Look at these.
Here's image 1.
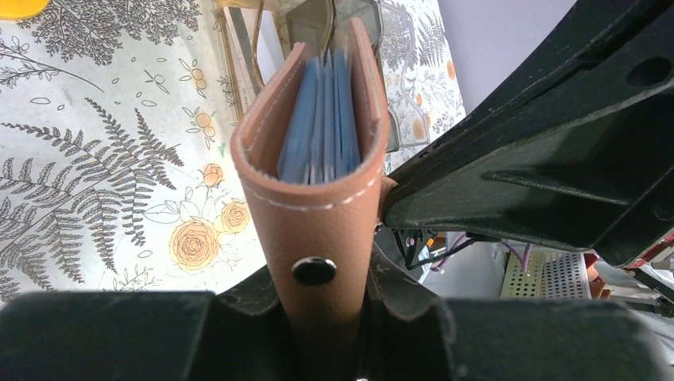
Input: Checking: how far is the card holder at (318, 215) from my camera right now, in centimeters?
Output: ~4.8 cm.
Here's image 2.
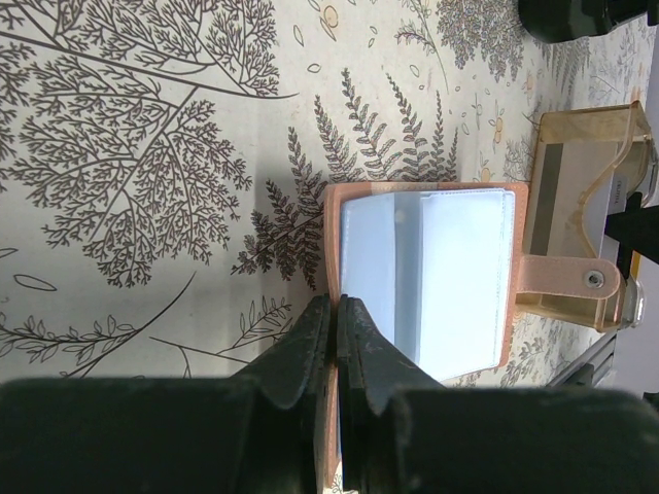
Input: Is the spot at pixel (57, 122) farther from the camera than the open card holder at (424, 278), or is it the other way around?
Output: The open card holder at (424, 278).
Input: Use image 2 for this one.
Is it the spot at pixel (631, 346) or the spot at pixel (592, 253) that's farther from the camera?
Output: The spot at pixel (631, 346).
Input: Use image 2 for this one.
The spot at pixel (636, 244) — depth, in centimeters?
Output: ~32.9 cm.
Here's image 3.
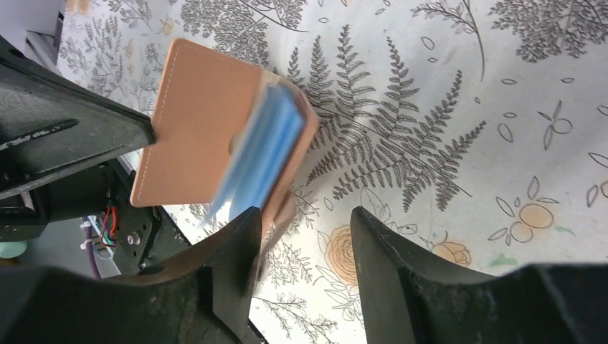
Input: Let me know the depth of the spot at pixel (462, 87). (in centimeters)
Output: ~15.4 cm.
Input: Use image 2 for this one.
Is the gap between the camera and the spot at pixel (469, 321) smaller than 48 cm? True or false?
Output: True.
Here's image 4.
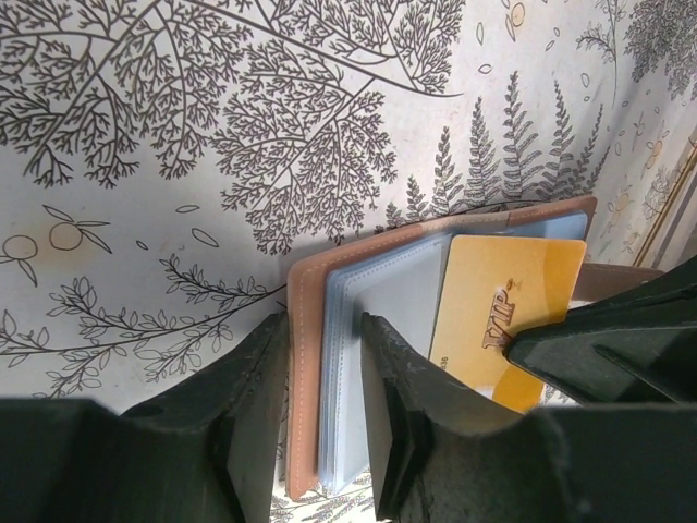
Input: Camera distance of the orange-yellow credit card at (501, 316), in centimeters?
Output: ~19.6 cm.
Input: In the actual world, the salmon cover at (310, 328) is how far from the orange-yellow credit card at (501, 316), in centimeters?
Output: ~8.7 cm.
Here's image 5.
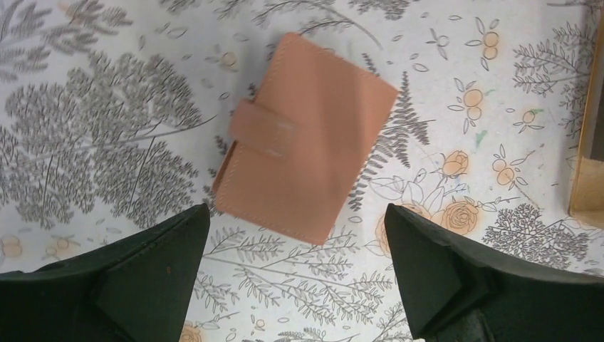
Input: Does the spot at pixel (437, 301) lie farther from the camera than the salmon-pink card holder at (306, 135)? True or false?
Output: False.
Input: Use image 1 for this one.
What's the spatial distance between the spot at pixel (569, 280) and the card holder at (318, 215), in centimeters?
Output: ~87.7 cm.
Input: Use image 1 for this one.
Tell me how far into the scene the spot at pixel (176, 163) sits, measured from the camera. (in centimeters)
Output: ~25.3 cm.
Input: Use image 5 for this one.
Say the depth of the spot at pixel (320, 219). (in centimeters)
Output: ~19.1 cm.
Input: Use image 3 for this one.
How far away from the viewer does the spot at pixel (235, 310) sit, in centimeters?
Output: ~9.8 cm.
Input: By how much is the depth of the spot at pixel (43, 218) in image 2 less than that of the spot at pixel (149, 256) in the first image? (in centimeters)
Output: 12.9 cm.
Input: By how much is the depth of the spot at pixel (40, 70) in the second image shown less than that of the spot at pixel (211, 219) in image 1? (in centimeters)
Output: 17.0 cm.
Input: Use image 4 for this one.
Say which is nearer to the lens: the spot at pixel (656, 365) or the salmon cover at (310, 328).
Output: The salmon cover at (310, 328).
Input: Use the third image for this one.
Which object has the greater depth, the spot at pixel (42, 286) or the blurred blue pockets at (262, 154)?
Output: The blurred blue pockets at (262, 154).
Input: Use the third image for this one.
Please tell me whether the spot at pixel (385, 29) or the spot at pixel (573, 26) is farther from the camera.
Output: The spot at pixel (385, 29).
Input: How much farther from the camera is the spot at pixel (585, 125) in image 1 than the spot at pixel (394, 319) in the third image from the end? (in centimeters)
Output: 2.8 cm.
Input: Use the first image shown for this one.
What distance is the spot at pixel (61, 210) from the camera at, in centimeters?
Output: ~19.9 cm.
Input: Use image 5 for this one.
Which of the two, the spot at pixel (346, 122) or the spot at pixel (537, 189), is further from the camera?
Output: The spot at pixel (537, 189).
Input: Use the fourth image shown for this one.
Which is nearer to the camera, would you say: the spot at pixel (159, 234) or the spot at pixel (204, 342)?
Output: The spot at pixel (159, 234).
